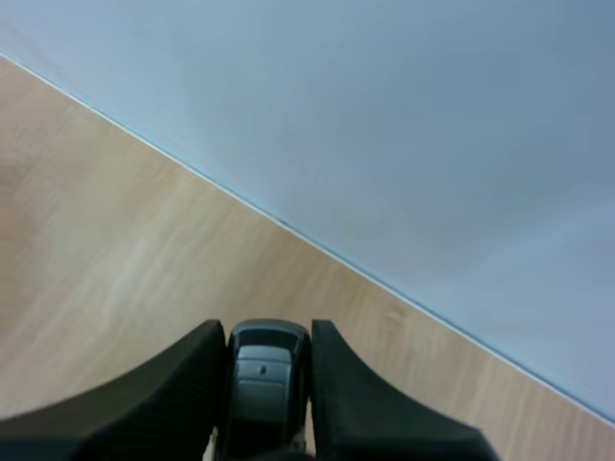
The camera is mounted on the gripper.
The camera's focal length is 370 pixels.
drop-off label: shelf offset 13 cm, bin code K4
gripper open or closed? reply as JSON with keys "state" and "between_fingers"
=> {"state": "partly open", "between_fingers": "glossy dark object"}
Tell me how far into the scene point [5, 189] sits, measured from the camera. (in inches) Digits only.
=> 11.6
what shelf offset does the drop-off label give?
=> The shelf offset is 13 cm.
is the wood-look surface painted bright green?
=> No, it's light brown.
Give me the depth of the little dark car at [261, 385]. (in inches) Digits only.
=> 3.9
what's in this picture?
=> Dark gripper fingers on either side of a small glossy black object that looks like a toy car, with a light brown wood-look surface and a plain pale blue-grey area beyond.
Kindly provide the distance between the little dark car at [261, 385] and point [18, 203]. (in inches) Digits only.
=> 11.9
